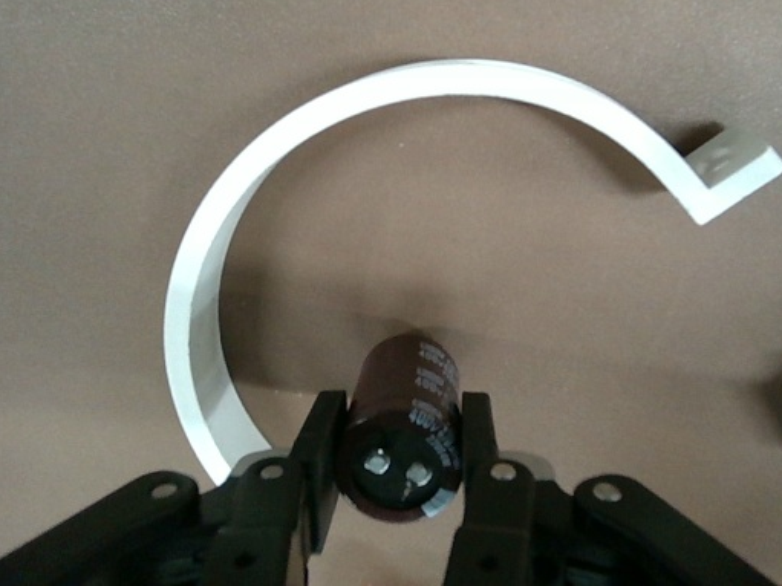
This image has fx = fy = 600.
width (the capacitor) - 0.027 m
